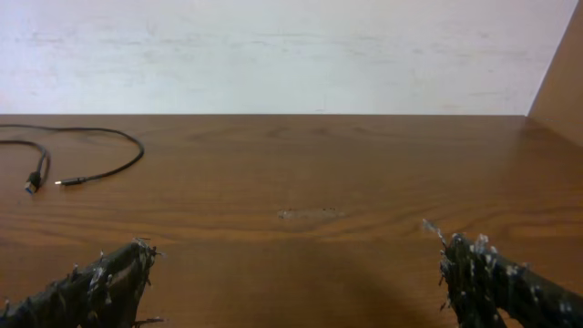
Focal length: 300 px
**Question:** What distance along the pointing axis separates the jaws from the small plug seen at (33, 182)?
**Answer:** about 262mm

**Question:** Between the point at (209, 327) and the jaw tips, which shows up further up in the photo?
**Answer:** the jaw tips

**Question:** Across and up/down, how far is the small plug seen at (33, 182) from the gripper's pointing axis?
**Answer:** left by 335mm, then down by 111mm

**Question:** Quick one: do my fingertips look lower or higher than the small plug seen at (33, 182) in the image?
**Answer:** lower

